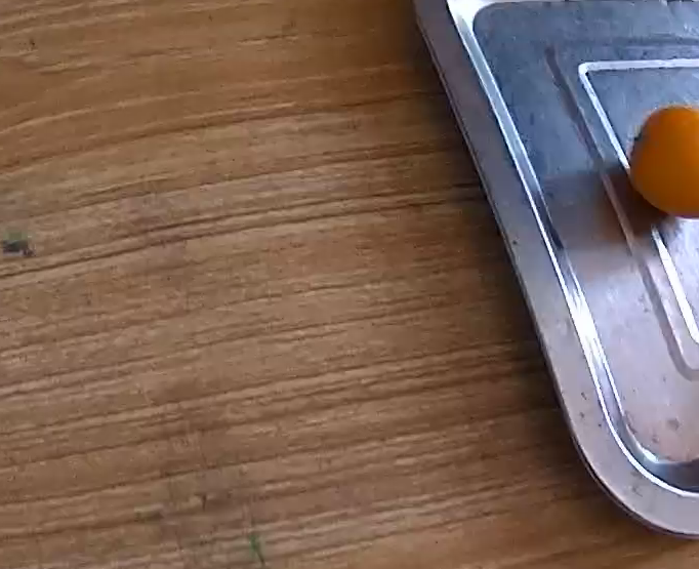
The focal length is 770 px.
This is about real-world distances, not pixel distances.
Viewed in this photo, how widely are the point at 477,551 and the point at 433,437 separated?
0.101 ft

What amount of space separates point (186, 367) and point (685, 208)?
14.8 cm

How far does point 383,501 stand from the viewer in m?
0.180

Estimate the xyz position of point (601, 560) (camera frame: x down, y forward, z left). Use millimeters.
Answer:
(69, 178, -65)

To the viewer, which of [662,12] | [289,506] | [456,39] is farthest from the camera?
[662,12]

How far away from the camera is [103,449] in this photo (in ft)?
0.586

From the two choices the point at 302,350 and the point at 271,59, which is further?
the point at 271,59

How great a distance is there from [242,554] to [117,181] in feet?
0.359

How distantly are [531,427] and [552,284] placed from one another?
0.038 m

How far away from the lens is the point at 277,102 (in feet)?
0.742

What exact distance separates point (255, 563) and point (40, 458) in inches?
2.38

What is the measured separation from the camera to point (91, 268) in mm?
199

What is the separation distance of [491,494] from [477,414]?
0.069ft

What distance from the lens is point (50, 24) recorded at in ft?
0.770

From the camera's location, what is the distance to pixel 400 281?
205 millimetres

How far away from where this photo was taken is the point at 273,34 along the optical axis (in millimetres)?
238

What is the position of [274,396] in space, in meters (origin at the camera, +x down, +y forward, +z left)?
(0.028, 0.189, 0.019)

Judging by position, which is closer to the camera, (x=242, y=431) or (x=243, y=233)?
(x=242, y=431)

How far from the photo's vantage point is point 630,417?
195mm

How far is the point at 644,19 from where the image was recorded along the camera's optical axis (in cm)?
25.9

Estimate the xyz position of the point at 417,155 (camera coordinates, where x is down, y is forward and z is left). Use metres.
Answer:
(-0.038, 0.223, -0.020)

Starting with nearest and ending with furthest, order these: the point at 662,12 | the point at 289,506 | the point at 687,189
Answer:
the point at 289,506 → the point at 687,189 → the point at 662,12

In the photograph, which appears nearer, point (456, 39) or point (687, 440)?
point (687, 440)
